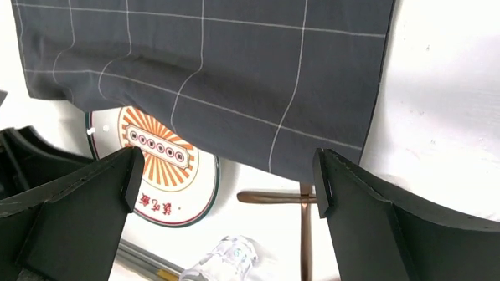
distance camera the cloth located at (x=238, y=27)
Use mm.

290 millimetres

Fingertips to the plate located at (x=180, y=174): how far? Use mm.

248 millimetres

Is the gap between the fingertips and the slim copper metal utensil located at (x=305, y=190) smaller than 80 millimetres?

No

Estimate how far the cloth located at (x=238, y=27) sits to the left or right of the gripper tips. Use mm.

Right: 4 millimetres

